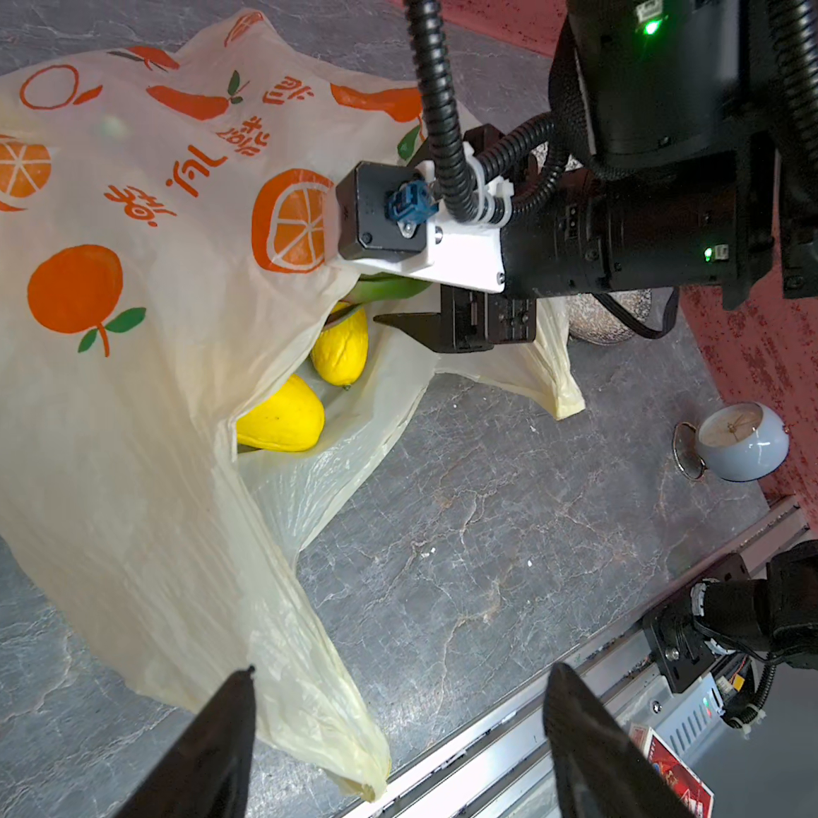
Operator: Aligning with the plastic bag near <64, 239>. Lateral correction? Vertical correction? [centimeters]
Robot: Slide 13.9 cm left and 6.2 cm up.
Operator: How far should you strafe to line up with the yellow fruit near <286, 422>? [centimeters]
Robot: 7.4 cm left or so.
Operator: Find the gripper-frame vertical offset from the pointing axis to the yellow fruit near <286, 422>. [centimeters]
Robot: The gripper should go 5.2 cm down.
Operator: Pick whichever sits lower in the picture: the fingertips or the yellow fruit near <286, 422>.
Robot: In the picture, the fingertips appear lower than the yellow fruit near <286, 422>.
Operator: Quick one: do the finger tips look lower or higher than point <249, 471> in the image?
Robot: In the image, the finger tips appear lower than point <249, 471>.
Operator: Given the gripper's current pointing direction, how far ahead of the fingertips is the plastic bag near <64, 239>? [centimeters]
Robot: About 14.6 cm.
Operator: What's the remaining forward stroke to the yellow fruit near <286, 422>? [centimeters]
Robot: Close to 21.3 cm.
